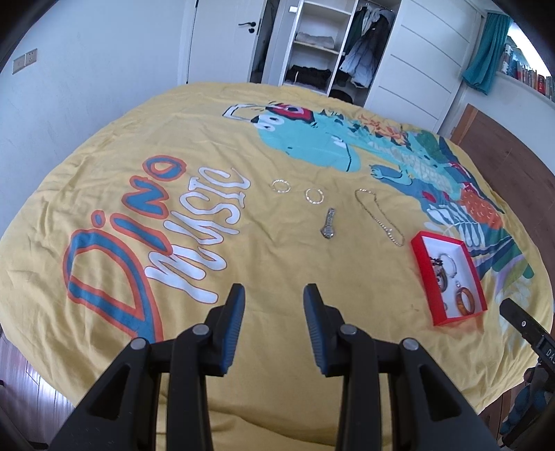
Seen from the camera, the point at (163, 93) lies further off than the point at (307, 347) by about 536 mm.
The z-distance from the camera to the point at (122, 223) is 289 mm.
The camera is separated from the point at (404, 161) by 689 mm.
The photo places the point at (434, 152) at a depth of 871 mm.
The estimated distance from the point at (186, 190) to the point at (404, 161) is 775 mm.
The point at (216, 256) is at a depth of 296 mm.
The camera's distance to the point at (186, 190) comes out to 365 mm.
